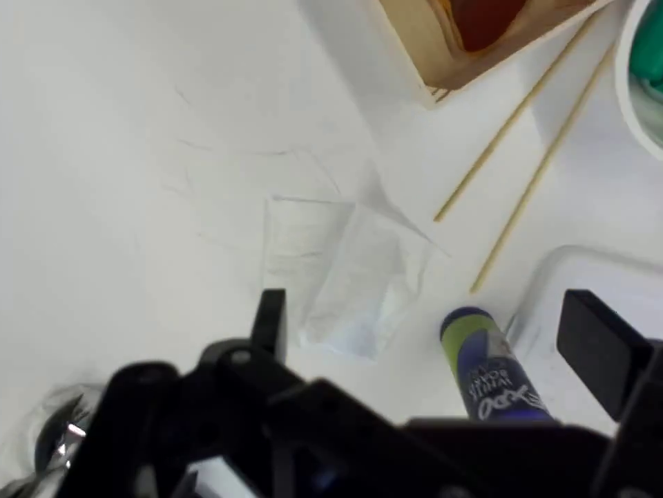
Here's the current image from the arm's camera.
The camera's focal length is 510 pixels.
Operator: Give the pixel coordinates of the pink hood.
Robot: I don't see the pink hood anywhere in the frame.
